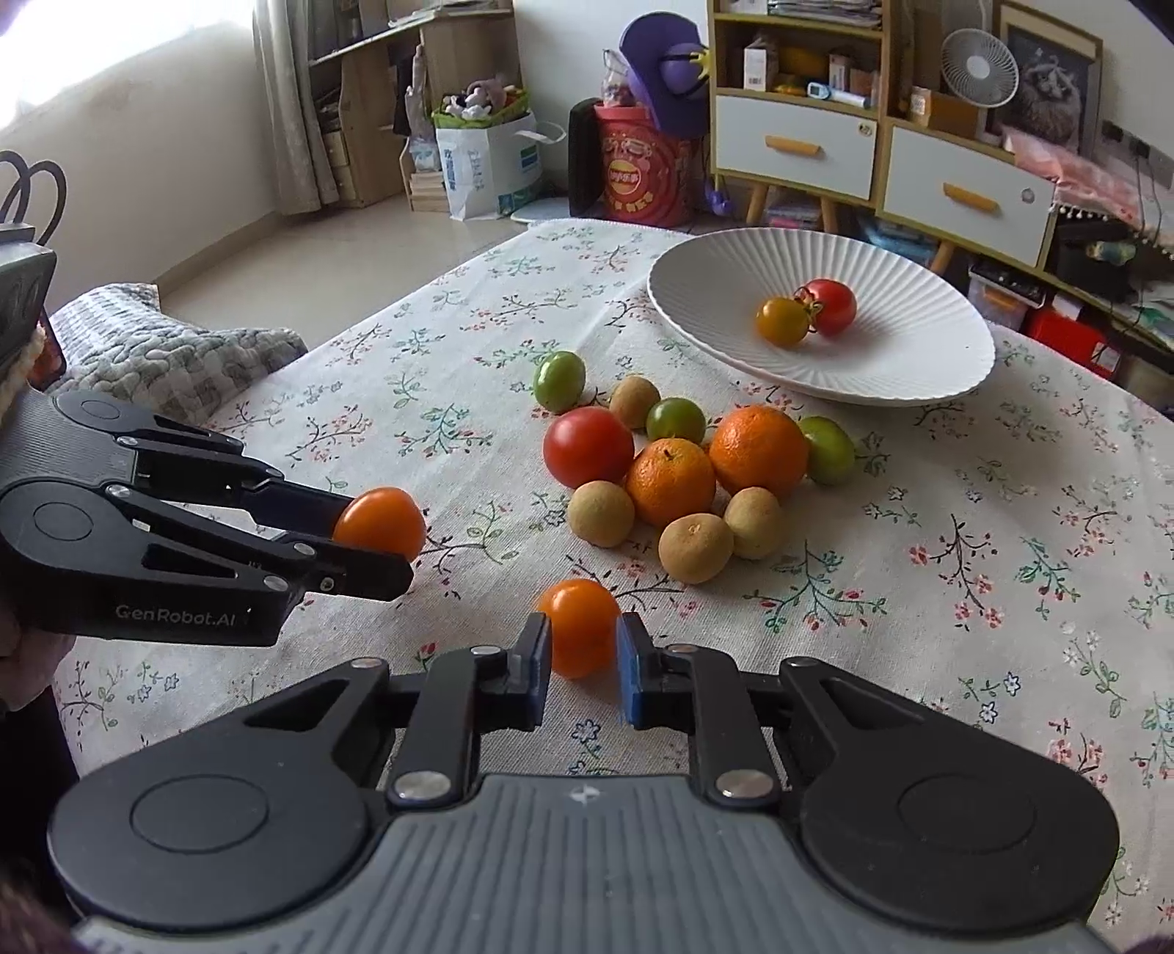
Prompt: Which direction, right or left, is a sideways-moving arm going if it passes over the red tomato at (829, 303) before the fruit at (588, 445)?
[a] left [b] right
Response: [a] left

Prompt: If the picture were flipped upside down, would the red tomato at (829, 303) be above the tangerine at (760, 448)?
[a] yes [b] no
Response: [b] no

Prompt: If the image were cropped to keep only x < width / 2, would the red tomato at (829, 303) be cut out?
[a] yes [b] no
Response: [a] yes

